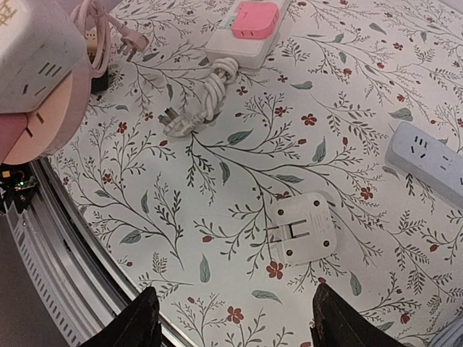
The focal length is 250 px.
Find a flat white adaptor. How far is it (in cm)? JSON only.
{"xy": [302, 230], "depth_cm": 22.2}
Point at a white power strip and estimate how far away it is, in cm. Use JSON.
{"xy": [242, 49], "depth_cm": 28.6}
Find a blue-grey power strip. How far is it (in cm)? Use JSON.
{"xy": [427, 155], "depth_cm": 20.0}
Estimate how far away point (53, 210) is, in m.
0.318
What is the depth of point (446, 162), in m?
0.192
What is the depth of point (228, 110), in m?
0.298
